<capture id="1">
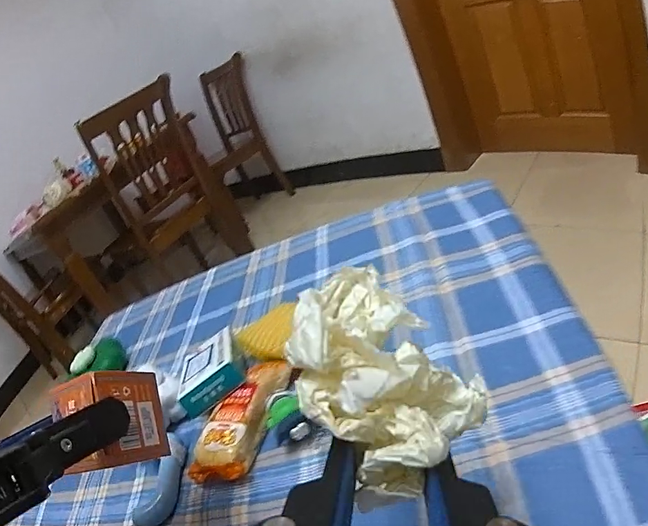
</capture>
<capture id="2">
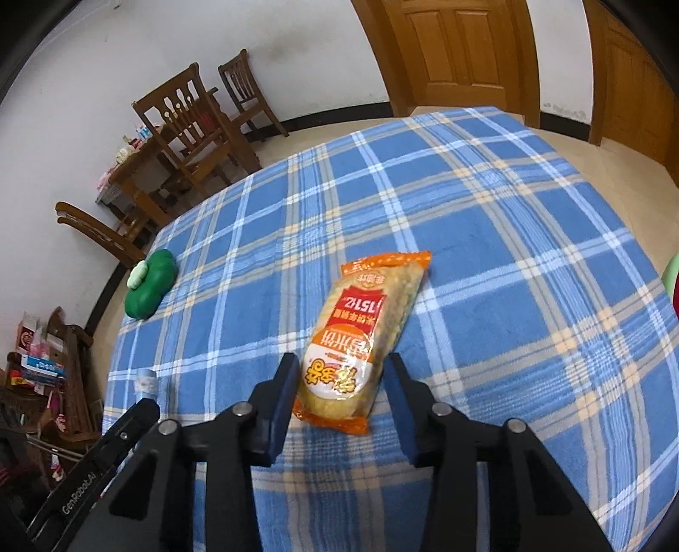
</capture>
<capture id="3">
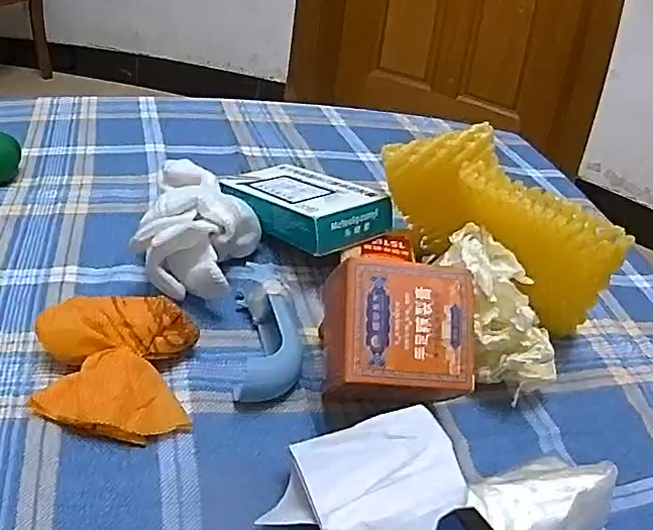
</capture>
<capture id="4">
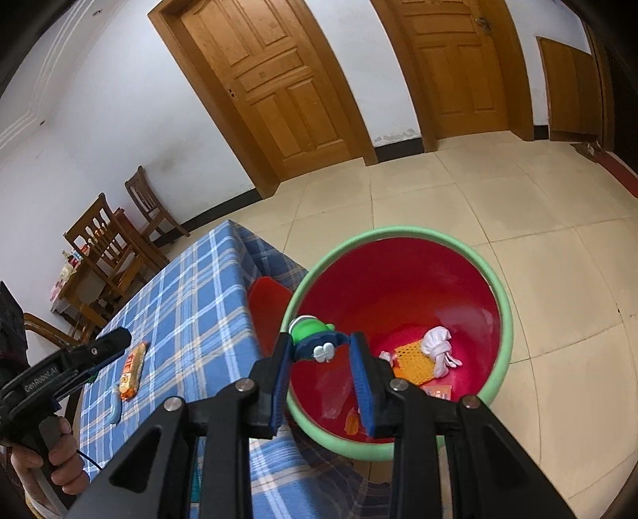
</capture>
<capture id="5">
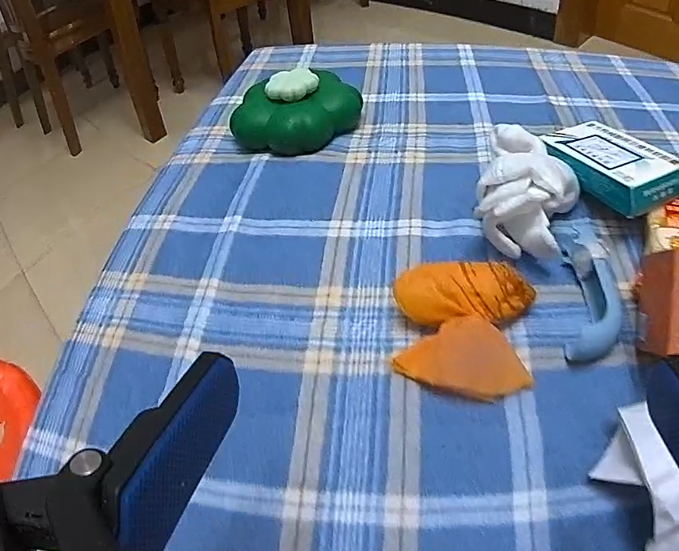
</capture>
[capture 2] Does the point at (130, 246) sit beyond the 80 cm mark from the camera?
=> Yes.
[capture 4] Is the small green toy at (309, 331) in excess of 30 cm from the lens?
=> No.
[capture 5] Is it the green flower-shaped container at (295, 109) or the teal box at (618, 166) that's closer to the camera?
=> teal box
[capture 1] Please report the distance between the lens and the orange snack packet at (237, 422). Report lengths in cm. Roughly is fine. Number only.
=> 25
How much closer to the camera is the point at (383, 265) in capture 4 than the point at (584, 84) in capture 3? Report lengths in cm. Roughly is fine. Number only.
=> 139
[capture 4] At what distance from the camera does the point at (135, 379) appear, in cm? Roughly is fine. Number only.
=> 27
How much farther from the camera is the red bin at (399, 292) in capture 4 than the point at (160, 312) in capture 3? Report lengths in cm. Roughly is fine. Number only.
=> 12
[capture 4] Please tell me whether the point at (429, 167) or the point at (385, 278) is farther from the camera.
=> point at (429, 167)
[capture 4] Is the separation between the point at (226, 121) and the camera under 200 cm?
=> Yes.
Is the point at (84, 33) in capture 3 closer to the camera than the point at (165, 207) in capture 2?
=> No.
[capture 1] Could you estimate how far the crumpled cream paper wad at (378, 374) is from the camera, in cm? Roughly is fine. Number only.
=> 11
